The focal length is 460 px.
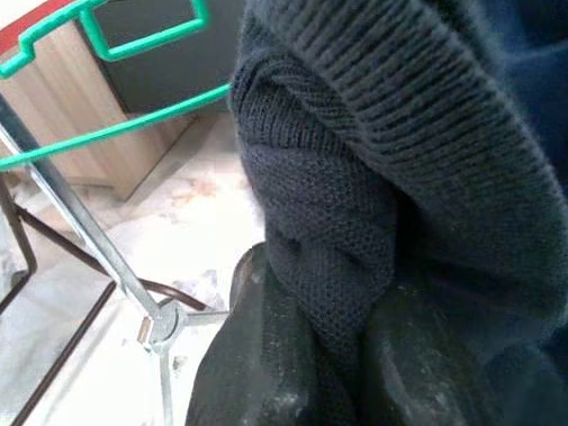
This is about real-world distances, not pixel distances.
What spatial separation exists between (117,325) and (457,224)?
1032 millimetres

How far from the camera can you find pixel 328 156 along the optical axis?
6.4 centimetres

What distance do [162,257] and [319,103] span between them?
112.0 cm

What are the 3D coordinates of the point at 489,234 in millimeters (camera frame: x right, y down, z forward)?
(31, 3, 67)

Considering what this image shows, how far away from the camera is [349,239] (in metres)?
0.063

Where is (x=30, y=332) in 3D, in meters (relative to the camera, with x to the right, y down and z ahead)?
(-0.584, 0.276, 1.042)

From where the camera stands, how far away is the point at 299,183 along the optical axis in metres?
0.065

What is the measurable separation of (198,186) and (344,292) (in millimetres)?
1295

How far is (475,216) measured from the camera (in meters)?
0.064

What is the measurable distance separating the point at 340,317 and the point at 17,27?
617mm

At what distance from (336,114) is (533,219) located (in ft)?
0.104

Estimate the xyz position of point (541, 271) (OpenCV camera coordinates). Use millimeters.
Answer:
(41, 9, 70)

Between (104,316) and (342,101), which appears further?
(104,316)

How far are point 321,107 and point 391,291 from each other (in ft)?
0.092

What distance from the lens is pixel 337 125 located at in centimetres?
6.2

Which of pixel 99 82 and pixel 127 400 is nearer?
pixel 127 400

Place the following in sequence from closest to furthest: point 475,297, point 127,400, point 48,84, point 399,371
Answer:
1. point 399,371
2. point 475,297
3. point 127,400
4. point 48,84

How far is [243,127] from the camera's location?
6.9 centimetres

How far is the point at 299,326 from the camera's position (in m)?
0.060

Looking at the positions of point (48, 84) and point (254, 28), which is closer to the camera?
point (254, 28)

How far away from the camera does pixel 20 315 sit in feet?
3.583

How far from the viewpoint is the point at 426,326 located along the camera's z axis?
0.059m

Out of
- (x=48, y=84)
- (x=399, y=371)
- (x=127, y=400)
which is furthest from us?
(x=48, y=84)
